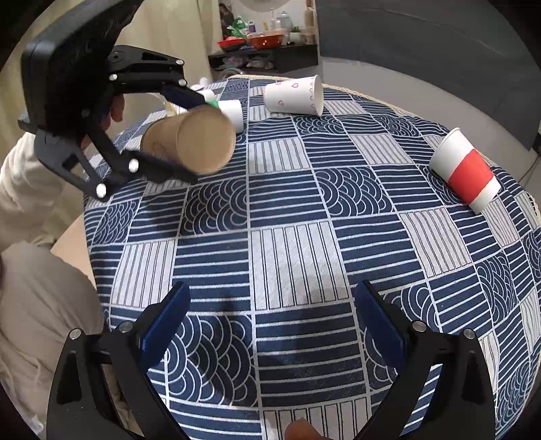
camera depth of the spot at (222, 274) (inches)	6.4
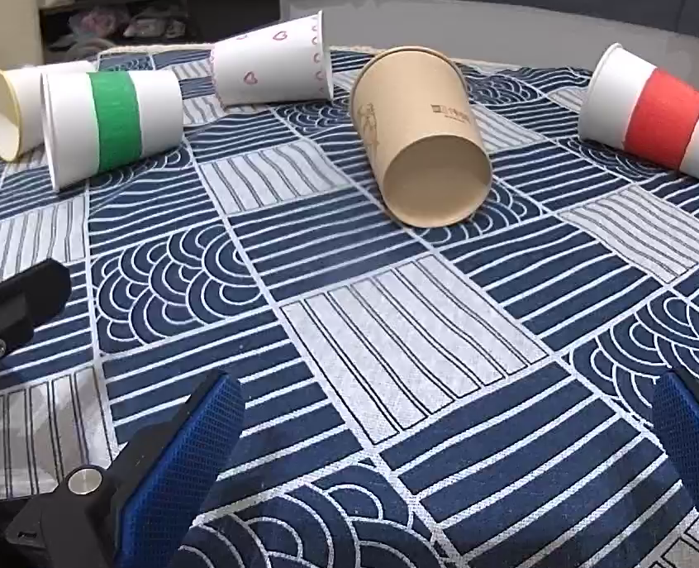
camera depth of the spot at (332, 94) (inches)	15.7
